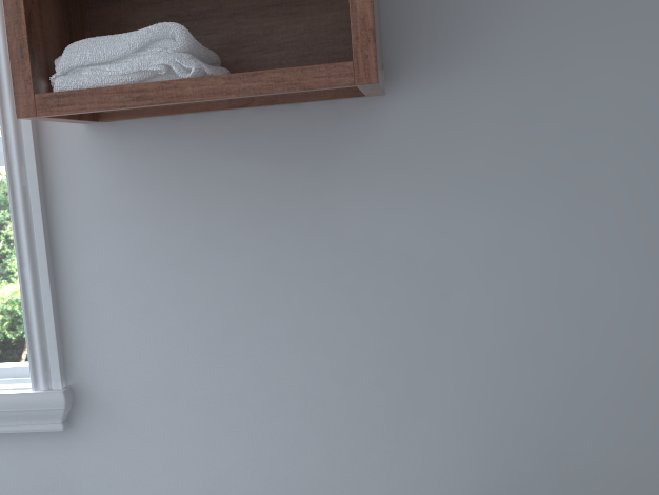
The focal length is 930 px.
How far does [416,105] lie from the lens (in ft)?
6.35

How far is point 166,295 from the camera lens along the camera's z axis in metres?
2.03

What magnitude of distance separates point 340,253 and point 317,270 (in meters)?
0.06

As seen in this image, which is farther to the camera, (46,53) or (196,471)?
(196,471)

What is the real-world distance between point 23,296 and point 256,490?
67 cm

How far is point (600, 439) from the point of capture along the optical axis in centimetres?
197

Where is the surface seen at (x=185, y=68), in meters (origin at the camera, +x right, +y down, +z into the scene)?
(-0.25, -0.31, 1.64)

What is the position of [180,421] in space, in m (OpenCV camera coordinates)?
(-0.33, 0.39, 2.05)

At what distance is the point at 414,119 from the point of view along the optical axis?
1.94 m

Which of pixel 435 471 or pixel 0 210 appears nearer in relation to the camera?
pixel 435 471

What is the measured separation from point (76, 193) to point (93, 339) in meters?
0.33

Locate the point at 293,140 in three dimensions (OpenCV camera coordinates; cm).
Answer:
(-8, -22, 197)

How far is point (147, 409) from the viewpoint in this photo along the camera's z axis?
206 cm

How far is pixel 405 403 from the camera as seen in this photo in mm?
2003

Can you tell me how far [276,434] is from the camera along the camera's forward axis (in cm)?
204

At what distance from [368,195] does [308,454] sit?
1.90ft

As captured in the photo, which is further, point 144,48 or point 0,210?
point 0,210

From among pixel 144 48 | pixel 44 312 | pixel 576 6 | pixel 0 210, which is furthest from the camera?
pixel 0 210

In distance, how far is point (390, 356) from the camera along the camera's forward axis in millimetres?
1994

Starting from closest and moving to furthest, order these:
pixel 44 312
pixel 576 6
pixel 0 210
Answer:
pixel 576 6, pixel 44 312, pixel 0 210

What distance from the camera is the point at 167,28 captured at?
1644 millimetres

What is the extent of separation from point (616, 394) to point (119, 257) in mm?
1089

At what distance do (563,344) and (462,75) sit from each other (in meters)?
0.59
